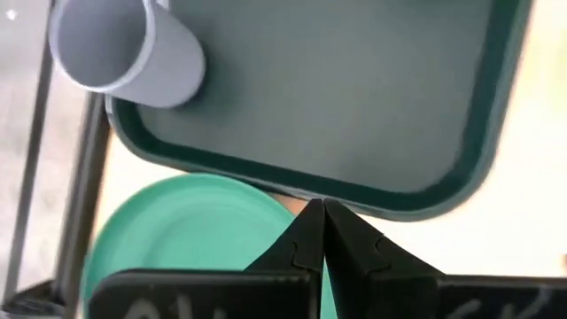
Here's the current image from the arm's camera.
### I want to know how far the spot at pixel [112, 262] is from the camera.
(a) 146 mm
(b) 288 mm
b

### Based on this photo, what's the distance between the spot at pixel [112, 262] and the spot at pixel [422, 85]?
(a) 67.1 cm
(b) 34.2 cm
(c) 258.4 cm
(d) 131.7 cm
b

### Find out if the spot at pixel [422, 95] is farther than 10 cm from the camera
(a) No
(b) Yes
b

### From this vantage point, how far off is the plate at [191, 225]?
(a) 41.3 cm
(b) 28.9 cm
b

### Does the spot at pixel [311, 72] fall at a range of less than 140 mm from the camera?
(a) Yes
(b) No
b

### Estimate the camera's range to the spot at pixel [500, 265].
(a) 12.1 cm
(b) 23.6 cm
b

